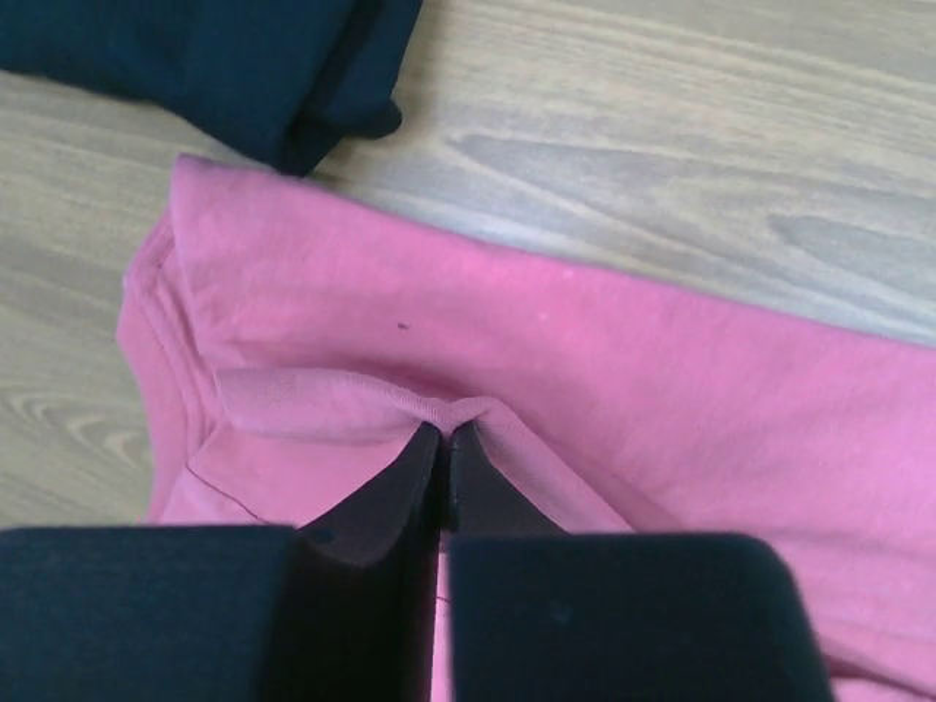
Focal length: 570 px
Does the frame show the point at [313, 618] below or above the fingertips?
In the frame, the point at [313, 618] is below the fingertips.
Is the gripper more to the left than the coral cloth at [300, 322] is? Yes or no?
No.
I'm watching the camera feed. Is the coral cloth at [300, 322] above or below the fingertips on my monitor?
The coral cloth at [300, 322] appears above the fingertips in the photo.
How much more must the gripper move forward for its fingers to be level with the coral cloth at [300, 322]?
I'd say 0.077 metres.
